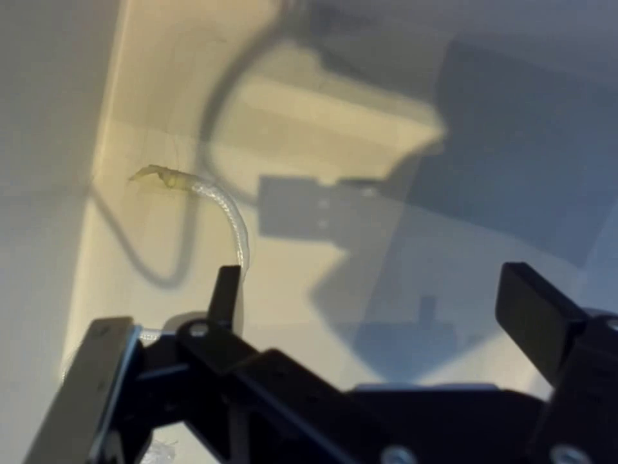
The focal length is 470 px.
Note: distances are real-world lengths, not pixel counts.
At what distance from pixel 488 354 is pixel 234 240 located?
0.152 meters

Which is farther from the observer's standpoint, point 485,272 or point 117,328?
point 485,272

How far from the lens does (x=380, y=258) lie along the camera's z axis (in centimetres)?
25.5

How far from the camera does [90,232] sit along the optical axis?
0.273 metres

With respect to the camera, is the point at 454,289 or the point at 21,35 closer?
the point at 21,35

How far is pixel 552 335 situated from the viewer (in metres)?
0.128

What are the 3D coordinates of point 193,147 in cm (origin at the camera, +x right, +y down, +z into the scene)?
(-6.3, -4.6, 25.3)

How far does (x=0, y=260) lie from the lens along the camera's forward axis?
0.228 meters

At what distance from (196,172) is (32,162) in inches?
3.17

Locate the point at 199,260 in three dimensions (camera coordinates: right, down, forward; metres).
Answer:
(-0.063, 0.016, 0.268)

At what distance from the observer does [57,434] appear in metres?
0.079

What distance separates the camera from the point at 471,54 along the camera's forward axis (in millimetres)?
227

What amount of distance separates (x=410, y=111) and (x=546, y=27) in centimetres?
6.9

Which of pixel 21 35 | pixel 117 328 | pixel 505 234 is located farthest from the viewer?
pixel 505 234

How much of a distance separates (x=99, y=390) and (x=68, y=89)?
19.7 centimetres

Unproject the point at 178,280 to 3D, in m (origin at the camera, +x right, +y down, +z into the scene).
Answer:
(-0.076, 0.028, 0.273)

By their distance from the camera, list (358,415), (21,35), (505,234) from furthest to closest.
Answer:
(505,234)
(21,35)
(358,415)

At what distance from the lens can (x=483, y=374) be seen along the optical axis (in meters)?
0.262

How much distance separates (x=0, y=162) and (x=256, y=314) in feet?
0.492

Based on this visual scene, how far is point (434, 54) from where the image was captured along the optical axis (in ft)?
0.752

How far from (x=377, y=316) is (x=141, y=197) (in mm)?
148

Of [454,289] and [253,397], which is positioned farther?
[454,289]

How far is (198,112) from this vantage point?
248 mm
